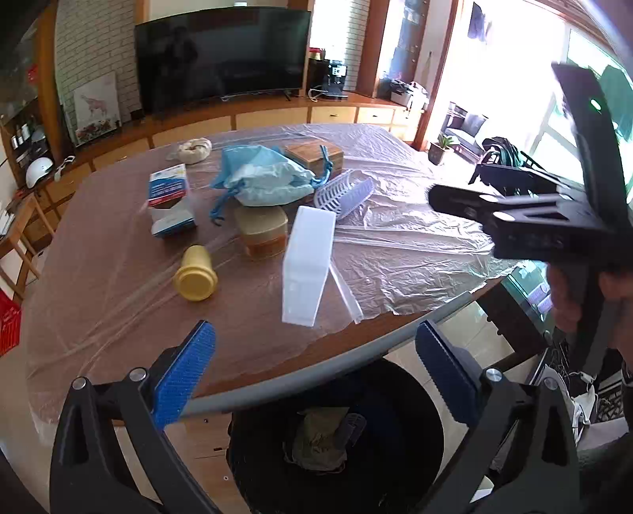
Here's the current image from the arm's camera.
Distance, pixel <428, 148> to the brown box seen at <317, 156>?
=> Somewhere around 2.796 metres.
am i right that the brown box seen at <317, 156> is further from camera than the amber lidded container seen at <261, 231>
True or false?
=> true
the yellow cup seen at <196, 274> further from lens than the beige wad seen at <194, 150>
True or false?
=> false
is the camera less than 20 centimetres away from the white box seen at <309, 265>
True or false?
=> true
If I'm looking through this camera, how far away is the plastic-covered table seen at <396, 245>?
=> Approximately 0.258 metres.
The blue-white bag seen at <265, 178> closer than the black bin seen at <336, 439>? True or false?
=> true
